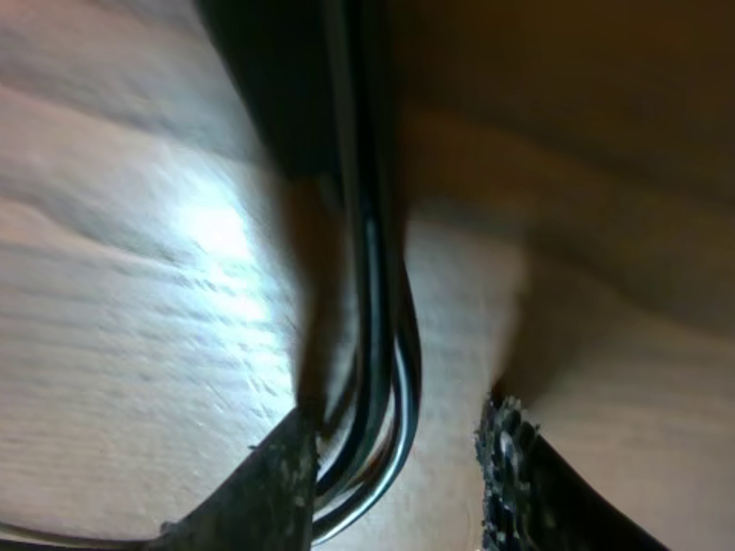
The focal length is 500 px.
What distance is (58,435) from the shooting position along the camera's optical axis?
104 mm

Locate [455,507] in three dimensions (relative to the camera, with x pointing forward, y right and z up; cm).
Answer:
(11.3, 2.0, -5.3)

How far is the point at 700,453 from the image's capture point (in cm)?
9.9

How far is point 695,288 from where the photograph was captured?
0.07 m

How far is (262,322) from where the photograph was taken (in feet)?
0.28

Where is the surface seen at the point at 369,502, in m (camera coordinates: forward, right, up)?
(0.110, 0.001, -0.050)

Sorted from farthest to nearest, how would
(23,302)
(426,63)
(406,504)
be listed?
1. (406,504)
2. (23,302)
3. (426,63)

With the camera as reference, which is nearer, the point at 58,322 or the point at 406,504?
the point at 58,322

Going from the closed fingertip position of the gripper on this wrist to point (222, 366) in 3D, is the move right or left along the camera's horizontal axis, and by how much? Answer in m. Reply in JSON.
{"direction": "left", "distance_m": 0.030}

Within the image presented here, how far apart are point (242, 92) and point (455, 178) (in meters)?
0.03

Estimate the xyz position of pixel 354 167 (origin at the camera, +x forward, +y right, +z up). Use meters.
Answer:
(0.067, -0.002, 0.014)

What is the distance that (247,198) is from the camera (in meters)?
0.07

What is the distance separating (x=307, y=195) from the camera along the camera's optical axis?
70mm

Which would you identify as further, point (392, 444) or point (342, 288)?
point (392, 444)

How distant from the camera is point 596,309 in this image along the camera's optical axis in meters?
0.08

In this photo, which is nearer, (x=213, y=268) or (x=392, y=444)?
(x=213, y=268)

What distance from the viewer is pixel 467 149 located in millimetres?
65

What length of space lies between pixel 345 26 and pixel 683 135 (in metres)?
0.04

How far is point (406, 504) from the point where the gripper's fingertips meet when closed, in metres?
0.03

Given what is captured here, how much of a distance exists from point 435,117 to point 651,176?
3.1 centimetres

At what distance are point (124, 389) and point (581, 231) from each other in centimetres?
8.5

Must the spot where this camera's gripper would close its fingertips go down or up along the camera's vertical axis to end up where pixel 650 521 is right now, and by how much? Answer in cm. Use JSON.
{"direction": "down", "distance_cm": 2.3}

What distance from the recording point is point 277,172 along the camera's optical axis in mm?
68

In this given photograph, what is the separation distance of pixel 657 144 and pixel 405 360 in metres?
0.05

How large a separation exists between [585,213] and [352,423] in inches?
2.27

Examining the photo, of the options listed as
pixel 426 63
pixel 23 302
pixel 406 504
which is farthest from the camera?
pixel 406 504

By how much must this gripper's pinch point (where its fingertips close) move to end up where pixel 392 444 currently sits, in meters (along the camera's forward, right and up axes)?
(0.004, 0.001, 0.001)
